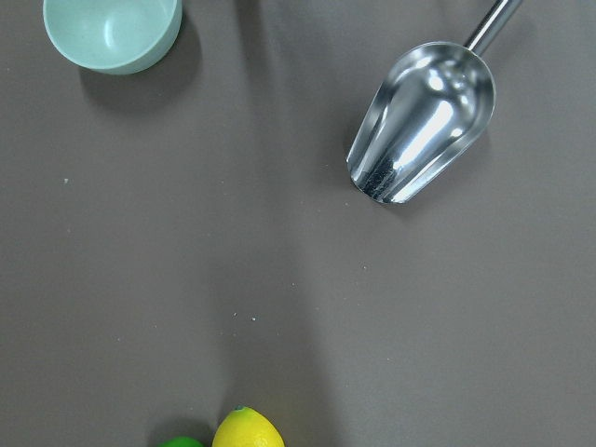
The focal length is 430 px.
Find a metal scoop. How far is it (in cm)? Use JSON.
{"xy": [431, 107], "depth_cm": 38.8}
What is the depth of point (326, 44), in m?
0.430
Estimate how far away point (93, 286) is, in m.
0.443
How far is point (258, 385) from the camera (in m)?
0.414
